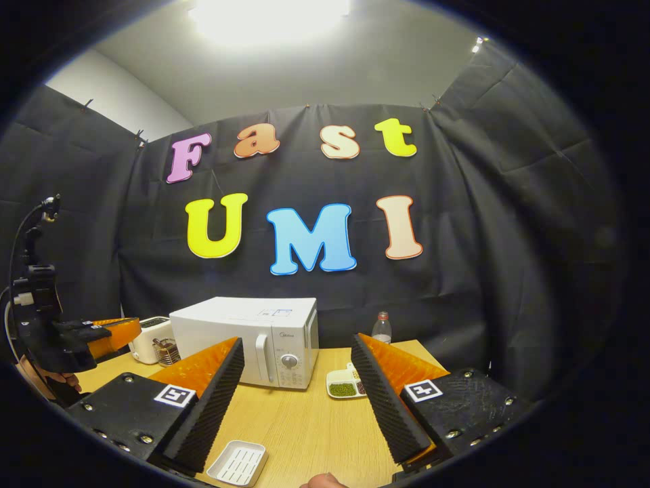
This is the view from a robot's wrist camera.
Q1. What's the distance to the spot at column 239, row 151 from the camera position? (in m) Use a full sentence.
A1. The z-distance from the camera to the spot at column 239, row 151 is 0.90 m.

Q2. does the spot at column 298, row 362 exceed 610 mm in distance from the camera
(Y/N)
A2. N

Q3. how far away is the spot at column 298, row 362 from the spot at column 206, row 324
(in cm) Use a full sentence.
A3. distance from the spot at column 206, row 324 to the spot at column 298, row 362 is roughly 26 cm

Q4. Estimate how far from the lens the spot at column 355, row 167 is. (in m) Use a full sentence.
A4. From where the picture was taken, the spot at column 355, row 167 is about 0.89 m away.

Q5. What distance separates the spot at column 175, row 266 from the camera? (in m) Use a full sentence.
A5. The estimated depth of the spot at column 175, row 266 from the camera is 0.82 m.

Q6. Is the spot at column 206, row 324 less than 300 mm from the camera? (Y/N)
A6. N

